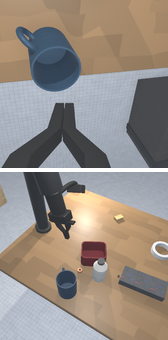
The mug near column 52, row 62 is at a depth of 41.6 centimeters.
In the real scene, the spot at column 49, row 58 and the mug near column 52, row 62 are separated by 1.1 centimeters, point to point.
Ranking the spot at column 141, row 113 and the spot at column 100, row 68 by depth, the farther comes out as the spot at column 141, row 113.
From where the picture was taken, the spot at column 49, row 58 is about 41.0 centimeters away.
